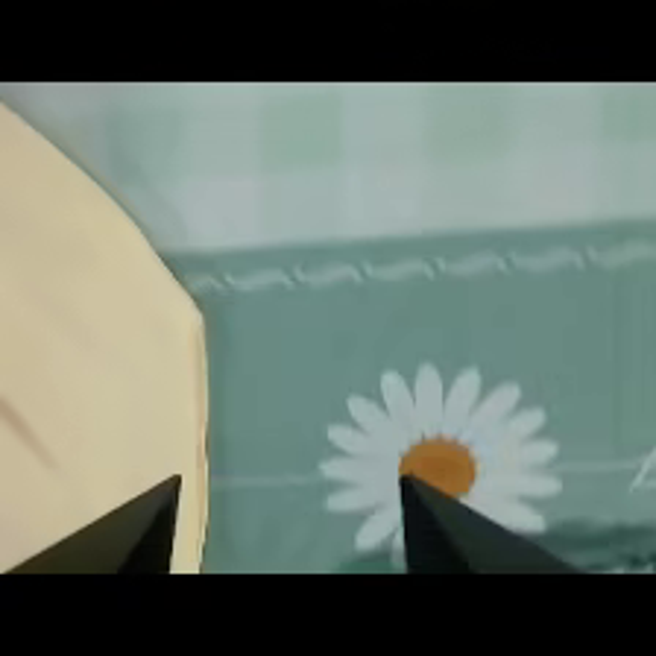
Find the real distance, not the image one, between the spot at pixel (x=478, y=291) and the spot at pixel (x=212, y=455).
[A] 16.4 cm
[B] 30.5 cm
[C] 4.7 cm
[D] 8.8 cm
[A]
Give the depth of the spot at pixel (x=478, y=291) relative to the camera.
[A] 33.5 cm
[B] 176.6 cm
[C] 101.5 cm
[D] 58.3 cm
[A]
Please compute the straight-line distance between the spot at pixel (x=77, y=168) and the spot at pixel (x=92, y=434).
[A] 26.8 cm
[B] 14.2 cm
[B]
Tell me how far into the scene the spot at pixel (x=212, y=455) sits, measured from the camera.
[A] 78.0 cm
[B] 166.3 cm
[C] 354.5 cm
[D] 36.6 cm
[D]
